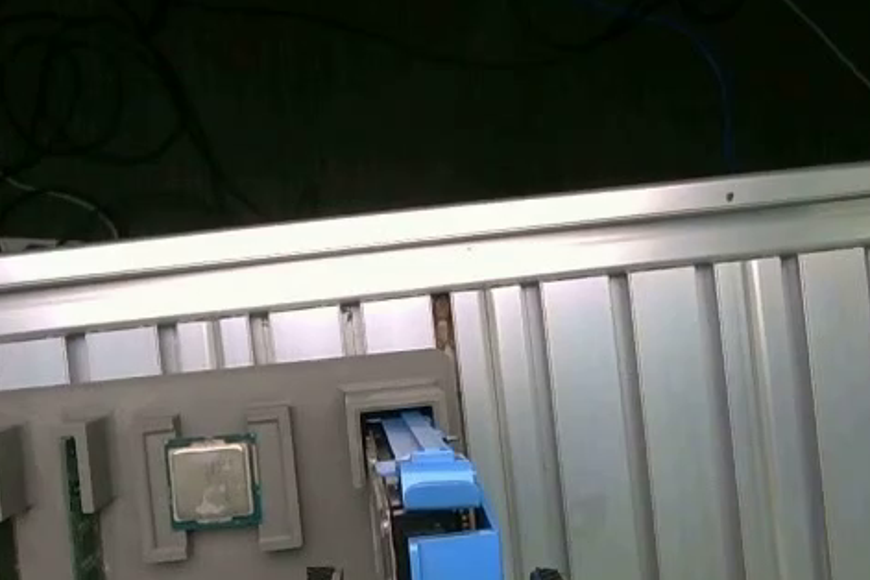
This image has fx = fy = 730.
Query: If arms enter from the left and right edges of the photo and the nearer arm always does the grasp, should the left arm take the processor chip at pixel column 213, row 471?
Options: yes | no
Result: yes
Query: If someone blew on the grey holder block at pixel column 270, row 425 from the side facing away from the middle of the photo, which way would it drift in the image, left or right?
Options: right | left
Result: right
